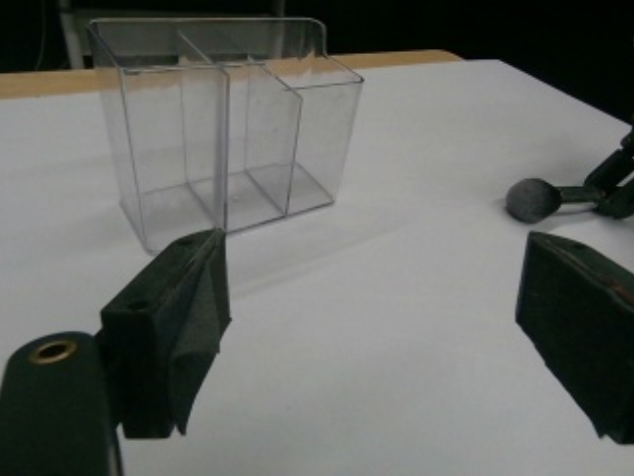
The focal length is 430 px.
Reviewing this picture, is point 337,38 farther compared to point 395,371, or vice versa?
point 337,38

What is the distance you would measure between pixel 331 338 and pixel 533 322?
0.131 metres

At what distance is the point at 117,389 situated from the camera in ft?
0.221

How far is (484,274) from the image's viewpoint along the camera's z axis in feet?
0.864

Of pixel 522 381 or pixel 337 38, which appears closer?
pixel 522 381

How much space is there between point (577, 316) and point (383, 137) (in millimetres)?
324

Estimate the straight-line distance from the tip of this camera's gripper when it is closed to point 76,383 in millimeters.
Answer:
73

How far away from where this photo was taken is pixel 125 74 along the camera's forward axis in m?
0.169

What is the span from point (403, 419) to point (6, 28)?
1777 millimetres

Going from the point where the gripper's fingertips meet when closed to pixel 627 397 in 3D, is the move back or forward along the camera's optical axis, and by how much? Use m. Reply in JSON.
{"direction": "back", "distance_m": 0.047}

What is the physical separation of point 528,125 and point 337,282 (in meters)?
0.340

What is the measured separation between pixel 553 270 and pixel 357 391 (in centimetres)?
12.7

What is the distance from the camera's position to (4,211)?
243mm

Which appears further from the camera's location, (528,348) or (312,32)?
(312,32)

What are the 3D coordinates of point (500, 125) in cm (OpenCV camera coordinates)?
(19.3, -11.8, 44.6)

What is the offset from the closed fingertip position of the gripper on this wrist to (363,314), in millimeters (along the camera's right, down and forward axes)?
(11, 32, 112)

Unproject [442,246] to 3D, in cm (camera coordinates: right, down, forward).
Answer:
(8.2, 0.6, 27.9)

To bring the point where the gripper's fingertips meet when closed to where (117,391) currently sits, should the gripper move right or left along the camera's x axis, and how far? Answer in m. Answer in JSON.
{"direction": "left", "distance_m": 0.044}

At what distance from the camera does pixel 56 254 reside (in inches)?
8.83

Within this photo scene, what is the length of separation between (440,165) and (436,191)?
43 millimetres

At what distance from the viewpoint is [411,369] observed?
20.3 centimetres

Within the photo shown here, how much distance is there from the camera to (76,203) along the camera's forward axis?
0.257 m

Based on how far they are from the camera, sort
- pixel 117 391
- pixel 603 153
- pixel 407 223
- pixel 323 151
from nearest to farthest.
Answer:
pixel 117 391 < pixel 323 151 < pixel 407 223 < pixel 603 153

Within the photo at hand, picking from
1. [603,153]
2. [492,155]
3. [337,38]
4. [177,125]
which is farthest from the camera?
[337,38]

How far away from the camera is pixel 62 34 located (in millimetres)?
1431

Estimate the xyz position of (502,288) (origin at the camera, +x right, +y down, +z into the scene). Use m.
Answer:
(0.113, 0.031, 0.257)

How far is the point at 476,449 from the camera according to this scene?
17.8 cm
